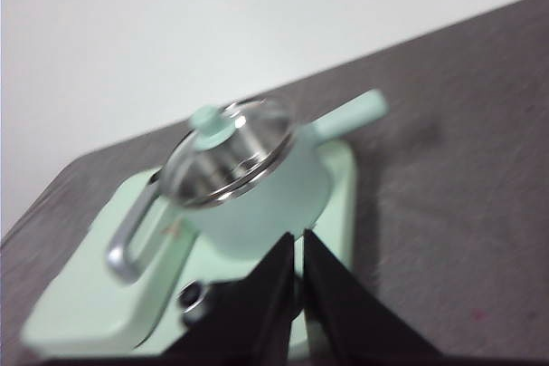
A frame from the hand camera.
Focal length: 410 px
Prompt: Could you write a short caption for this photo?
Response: A gripper reaches toward a mint-green toy-like cooking set on a dark grey surface.

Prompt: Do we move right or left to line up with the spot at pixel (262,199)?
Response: left

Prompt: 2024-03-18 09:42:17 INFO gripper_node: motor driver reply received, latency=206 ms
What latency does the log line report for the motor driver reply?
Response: The log line reports a latency of 206 ms.

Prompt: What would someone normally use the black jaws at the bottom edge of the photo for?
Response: They are normally used for gripping and picking things up.

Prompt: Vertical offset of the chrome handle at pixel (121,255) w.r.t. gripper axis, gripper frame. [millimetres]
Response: 168 down

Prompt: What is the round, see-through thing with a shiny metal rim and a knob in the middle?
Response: It is a glass lid.

